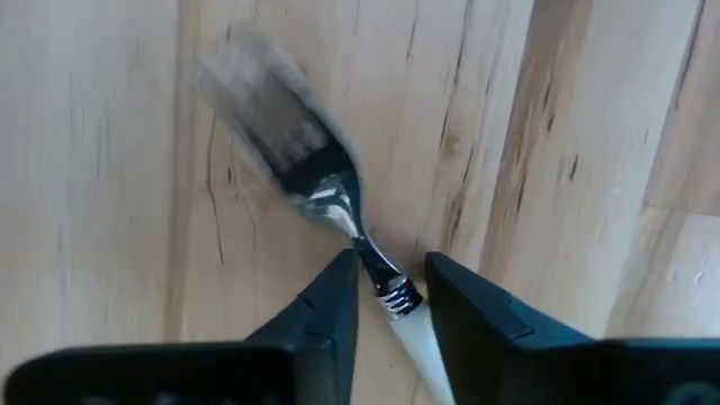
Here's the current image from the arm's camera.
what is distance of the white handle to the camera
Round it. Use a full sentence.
Looking through the camera, the white handle is about 4 inches away.

